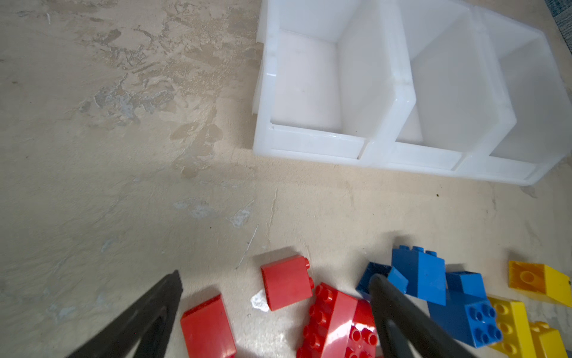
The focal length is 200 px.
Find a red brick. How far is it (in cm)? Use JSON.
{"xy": [286, 281], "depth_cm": 17.2}
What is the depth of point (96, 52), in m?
0.195
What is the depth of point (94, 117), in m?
0.180
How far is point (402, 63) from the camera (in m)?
0.175
